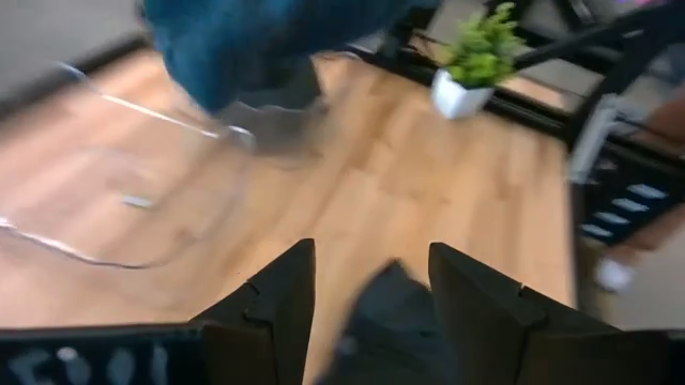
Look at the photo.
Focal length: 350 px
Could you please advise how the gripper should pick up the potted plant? Gently, by the sides of its pot.
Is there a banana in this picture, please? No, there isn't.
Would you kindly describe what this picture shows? A blurry view past two dark gripper fingers shows a wood-patterned surface with a dark item between the fingers, a blue item above, a thin pale cable on the left, and a green plant in a white pot near the back.
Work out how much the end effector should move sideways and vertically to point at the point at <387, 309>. Right by 30 millimeters / down by 163 millimeters.
